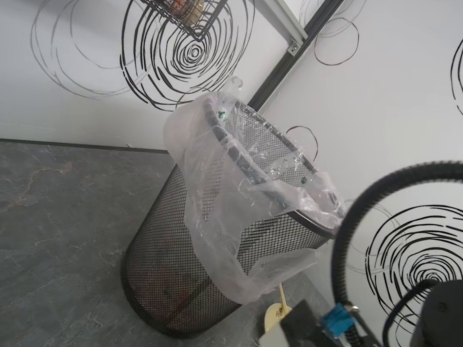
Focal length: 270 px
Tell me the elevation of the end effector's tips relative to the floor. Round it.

Approx. 11 inches.

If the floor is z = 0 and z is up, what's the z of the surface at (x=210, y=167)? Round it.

Approx. 10 inches.

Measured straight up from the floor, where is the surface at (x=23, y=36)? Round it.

Approx. 6 inches.

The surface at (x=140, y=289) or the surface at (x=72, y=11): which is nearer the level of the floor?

The surface at (x=140, y=289).

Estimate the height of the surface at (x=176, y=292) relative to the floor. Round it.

Approx. 3 inches.

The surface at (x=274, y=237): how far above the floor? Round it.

Approx. 9 inches.

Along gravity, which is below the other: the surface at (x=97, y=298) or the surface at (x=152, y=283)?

The surface at (x=97, y=298).

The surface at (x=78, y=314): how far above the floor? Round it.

Approx. 0 inches.

